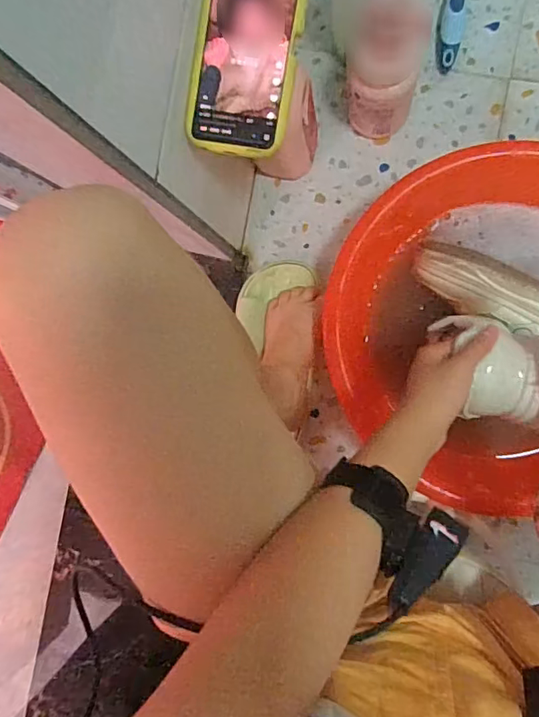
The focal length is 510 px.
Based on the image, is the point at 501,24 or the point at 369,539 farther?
the point at 501,24

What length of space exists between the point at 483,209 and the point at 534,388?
0.918ft

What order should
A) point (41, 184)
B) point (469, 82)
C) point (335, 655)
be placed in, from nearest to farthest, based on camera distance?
point (335, 655) → point (41, 184) → point (469, 82)

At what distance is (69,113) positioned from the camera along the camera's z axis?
0.30 metres

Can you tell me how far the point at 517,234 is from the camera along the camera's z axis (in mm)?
582

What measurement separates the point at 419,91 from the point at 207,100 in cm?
34.5

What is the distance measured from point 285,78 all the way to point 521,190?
1.065 ft

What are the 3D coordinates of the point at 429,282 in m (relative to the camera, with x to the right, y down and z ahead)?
(0.190, -0.089, 0.586)

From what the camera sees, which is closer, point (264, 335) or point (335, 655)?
point (335, 655)

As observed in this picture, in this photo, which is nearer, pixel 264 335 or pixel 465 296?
pixel 465 296

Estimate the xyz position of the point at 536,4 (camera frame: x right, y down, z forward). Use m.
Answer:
(0.335, -0.441, 0.617)

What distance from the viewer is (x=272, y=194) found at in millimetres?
672

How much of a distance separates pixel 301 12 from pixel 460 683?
1.627 feet

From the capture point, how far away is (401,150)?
2.110 ft

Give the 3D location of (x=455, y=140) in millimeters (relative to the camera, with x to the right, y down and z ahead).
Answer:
(238, -274, 631)

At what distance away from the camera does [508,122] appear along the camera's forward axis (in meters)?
0.62

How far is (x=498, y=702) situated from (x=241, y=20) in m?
0.52

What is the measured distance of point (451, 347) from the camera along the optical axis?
0.42 metres

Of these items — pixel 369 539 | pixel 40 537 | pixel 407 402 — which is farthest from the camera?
pixel 40 537

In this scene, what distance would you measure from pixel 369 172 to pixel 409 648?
1.775ft

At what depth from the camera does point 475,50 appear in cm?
63.0

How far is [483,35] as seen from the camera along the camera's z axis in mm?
628

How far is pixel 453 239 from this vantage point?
591mm
